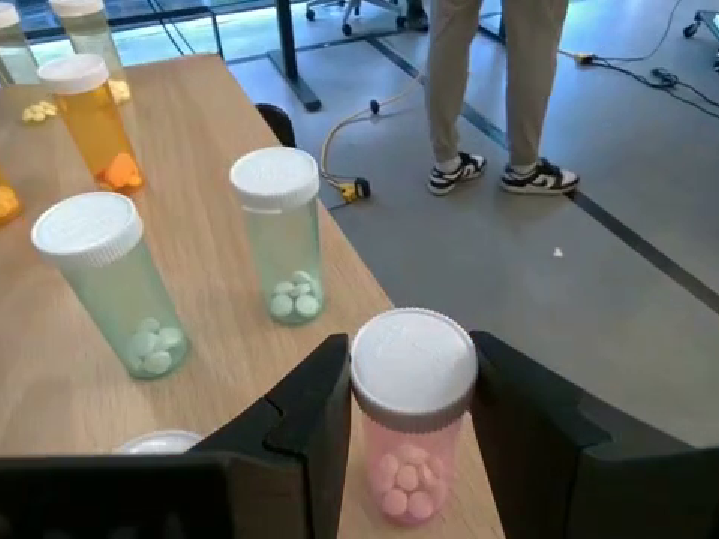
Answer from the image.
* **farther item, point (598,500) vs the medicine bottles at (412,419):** The medicine bottles at (412,419).
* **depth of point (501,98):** 242.7 cm.
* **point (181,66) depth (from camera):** 35.1 cm.
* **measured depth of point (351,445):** 15.1 cm.
